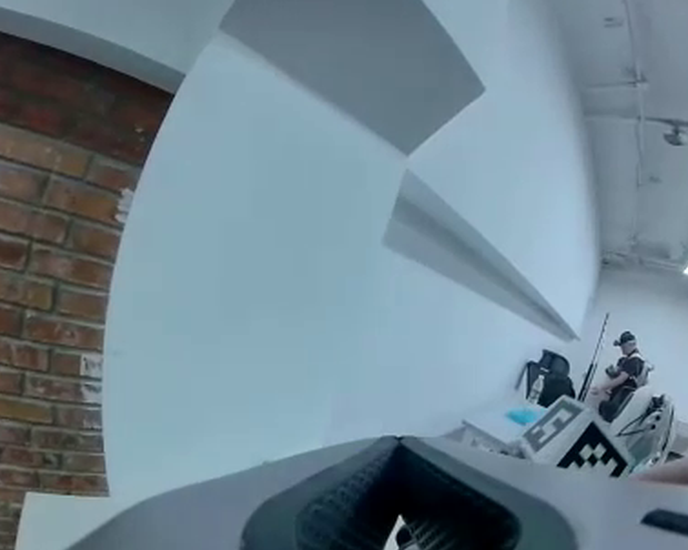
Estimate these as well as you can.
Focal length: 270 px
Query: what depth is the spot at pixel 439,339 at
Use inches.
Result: Somewhere near 43.0 inches.
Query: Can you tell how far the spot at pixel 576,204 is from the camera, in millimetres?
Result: 1657 millimetres, roughly.
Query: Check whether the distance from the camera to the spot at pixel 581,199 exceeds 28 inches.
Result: Yes
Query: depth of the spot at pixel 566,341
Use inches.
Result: Its depth is about 119.6 inches.
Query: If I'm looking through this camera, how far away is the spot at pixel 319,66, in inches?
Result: About 15.0 inches from the camera.
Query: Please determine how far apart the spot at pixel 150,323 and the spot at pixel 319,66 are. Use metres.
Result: Around 0.439 metres, point to point.
